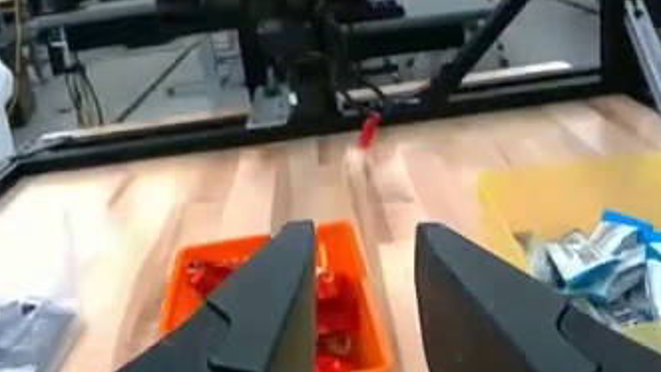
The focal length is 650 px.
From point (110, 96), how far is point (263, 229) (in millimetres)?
4129

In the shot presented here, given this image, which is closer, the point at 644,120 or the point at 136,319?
the point at 136,319

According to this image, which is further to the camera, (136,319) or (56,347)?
(136,319)

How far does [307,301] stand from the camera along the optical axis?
0.08m

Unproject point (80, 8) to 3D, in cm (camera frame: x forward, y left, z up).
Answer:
(113.1, 45.3, 32.1)

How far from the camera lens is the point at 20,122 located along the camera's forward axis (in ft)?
14.32

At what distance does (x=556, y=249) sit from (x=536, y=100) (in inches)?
15.74

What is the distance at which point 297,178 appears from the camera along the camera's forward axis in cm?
65.6

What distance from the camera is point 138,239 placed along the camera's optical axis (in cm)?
57.2

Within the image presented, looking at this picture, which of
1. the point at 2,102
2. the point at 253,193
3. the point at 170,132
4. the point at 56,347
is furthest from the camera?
the point at 2,102

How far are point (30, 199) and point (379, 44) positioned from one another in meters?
0.62

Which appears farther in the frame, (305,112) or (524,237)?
(305,112)

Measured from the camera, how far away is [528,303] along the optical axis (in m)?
0.08

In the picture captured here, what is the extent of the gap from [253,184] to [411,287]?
255mm

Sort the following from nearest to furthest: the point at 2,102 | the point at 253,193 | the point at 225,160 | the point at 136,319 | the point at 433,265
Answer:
the point at 433,265 → the point at 136,319 → the point at 253,193 → the point at 225,160 → the point at 2,102

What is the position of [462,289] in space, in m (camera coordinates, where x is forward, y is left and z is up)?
(0.084, -0.017, -0.013)

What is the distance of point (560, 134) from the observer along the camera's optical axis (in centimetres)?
67.1

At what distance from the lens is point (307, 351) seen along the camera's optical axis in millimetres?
88

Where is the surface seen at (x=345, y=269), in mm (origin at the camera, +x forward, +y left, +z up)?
(397, -9, -50)

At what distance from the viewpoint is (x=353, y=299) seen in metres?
0.37

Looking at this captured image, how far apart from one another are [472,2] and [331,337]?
3.002ft

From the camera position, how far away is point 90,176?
747 millimetres

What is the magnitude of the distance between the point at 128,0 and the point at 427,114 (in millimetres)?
721
